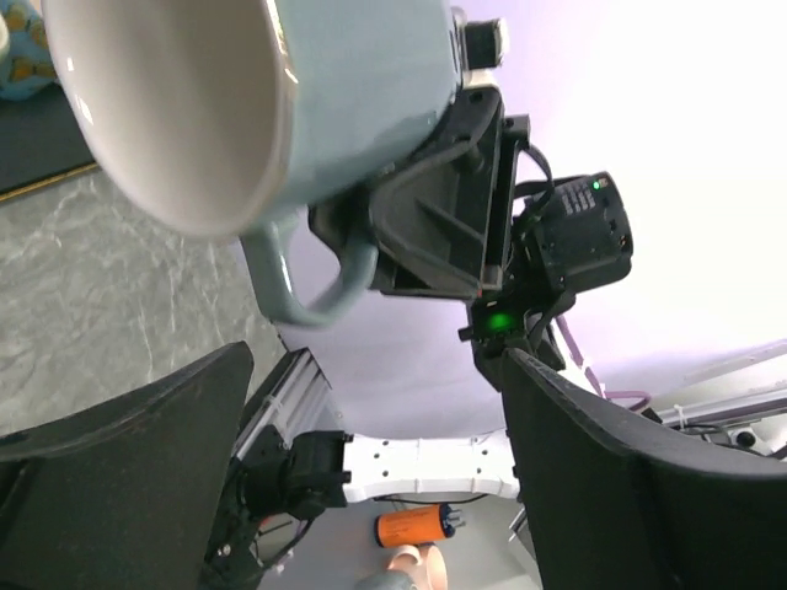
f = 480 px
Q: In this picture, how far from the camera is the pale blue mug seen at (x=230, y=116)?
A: 11.4 centimetres
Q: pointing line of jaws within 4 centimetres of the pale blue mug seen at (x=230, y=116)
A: No
